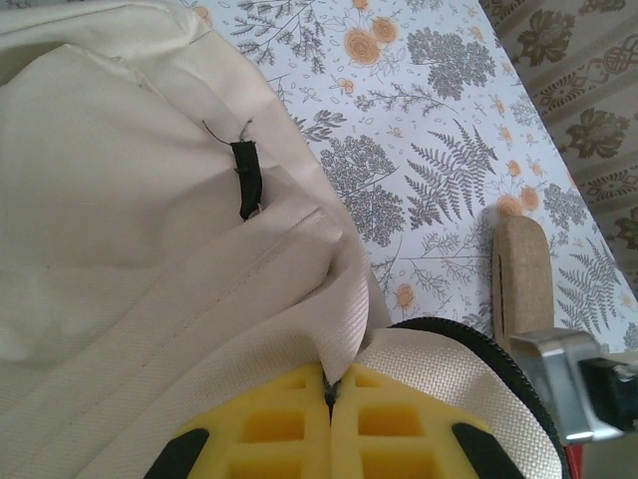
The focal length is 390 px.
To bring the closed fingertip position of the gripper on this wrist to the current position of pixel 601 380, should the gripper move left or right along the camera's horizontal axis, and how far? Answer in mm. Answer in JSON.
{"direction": "right", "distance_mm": 101}

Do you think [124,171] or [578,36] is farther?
[578,36]

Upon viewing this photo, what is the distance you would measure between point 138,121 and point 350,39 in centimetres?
24.6

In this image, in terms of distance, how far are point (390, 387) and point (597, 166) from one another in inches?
22.43

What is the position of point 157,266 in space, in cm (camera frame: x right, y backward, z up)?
(-9.1, -21.2, -1.5)

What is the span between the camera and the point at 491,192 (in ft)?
1.391

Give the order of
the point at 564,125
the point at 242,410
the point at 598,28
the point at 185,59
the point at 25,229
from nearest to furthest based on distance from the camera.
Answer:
the point at 242,410 → the point at 25,229 → the point at 185,59 → the point at 598,28 → the point at 564,125

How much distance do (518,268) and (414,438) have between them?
0.353 m

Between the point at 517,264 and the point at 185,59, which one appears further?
the point at 517,264

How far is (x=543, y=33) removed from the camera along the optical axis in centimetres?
49.3

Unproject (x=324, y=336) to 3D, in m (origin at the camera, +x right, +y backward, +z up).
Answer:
(0.000, -0.089, -0.022)

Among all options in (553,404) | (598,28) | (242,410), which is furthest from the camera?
(598,28)

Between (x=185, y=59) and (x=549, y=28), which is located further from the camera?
(x=549, y=28)

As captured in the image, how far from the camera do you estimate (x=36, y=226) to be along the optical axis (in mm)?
210

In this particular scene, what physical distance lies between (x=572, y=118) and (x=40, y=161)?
0.582m

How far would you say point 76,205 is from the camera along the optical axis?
0.215m

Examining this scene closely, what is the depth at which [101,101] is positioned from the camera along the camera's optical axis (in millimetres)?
227

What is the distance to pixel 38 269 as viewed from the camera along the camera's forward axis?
0.678ft

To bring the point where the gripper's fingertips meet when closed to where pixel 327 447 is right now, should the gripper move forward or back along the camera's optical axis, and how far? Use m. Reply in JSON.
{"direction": "back", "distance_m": 0.035}

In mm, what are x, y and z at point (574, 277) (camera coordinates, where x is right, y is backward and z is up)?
(296, -452, -44)

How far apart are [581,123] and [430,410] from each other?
0.569 meters

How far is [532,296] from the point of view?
1.203ft

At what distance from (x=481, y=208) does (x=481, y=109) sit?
123 mm

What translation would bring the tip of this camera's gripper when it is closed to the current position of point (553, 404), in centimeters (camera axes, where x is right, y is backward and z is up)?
(8.9, -5.7, -3.0)

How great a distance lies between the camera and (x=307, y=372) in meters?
0.084

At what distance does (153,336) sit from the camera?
181 millimetres

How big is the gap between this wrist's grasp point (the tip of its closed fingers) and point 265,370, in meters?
0.016
